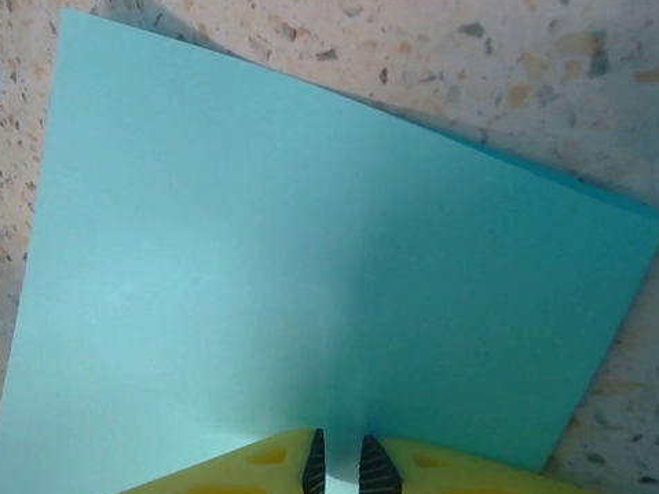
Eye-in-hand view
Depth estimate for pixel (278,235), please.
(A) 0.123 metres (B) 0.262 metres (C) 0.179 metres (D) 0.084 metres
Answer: (D) 0.084 metres
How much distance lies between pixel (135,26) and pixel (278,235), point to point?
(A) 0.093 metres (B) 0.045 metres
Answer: (B) 0.045 metres
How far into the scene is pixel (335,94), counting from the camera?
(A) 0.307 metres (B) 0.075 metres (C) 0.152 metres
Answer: (B) 0.075 metres
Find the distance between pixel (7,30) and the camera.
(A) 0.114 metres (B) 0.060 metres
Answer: (A) 0.114 metres
